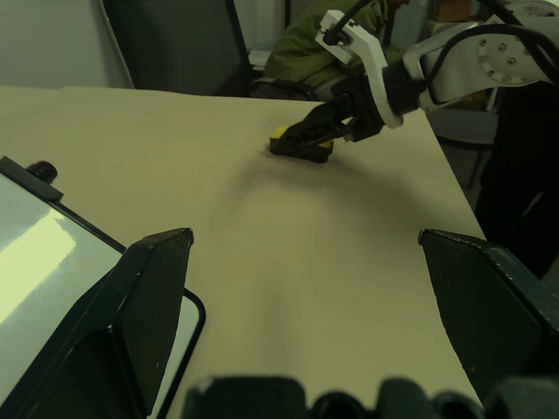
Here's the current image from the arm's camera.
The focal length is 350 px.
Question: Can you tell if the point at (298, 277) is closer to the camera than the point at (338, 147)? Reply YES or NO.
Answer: YES.

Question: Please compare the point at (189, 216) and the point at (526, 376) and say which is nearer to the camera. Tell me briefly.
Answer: The point at (526, 376) is nearer.

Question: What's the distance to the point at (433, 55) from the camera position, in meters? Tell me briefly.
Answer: The camera is 0.28 meters from the point at (433, 55).

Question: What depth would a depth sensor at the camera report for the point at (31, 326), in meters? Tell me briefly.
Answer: About 0.14 meters.

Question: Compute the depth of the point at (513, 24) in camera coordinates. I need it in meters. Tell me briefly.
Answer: Estimated at 0.24 meters.

